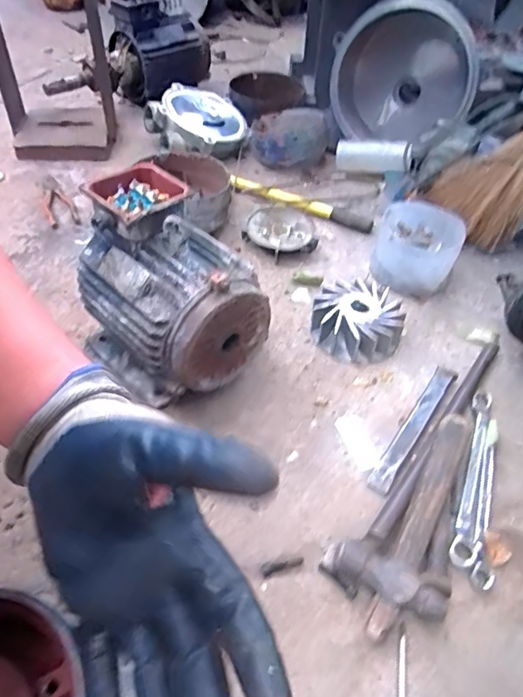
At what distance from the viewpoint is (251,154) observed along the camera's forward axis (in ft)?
4.113

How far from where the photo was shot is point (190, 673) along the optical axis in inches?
9.90

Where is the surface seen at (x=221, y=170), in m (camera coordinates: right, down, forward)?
(-0.081, -0.364, 1.050)

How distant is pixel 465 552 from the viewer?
0.574 meters

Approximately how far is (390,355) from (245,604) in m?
0.612

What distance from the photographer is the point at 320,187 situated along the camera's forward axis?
1.186m

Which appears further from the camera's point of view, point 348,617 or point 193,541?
point 348,617

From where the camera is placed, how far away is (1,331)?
30.7cm

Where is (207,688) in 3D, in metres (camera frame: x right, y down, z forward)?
(-0.026, 0.164, 0.247)

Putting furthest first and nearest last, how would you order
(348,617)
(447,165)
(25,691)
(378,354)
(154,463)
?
(447,165), (378,354), (348,617), (25,691), (154,463)

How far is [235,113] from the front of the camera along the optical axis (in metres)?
1.278

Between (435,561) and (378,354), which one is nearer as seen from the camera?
(435,561)

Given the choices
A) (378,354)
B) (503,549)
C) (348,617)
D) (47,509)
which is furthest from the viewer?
(378,354)

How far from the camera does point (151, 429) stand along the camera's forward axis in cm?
25.6

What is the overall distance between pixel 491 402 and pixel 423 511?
0.809 ft

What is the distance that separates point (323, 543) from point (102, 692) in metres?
0.358

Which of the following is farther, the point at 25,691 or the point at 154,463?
the point at 25,691

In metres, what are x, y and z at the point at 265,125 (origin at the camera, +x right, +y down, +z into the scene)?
(0.010, -0.547, 1.262)

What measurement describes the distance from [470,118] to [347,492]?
0.942 meters

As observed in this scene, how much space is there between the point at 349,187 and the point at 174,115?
44.2 cm

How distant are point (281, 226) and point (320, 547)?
637 millimetres

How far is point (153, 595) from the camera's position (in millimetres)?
265

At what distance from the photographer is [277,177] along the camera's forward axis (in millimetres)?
1209
